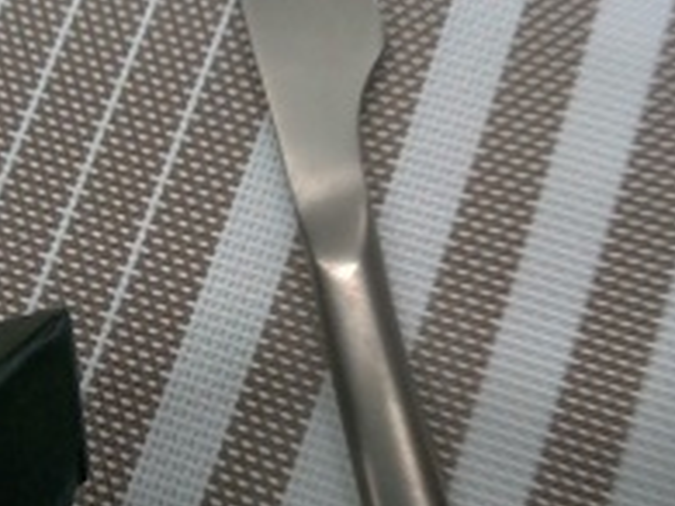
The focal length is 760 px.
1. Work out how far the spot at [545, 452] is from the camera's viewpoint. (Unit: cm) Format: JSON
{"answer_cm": 10.6}
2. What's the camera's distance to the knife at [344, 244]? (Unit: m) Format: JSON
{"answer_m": 0.113}
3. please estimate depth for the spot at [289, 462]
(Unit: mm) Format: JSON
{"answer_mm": 110}
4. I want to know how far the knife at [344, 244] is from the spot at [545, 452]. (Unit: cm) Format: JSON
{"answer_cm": 4.2}
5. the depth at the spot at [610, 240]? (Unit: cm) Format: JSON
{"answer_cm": 11.2}
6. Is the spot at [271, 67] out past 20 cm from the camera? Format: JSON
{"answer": false}
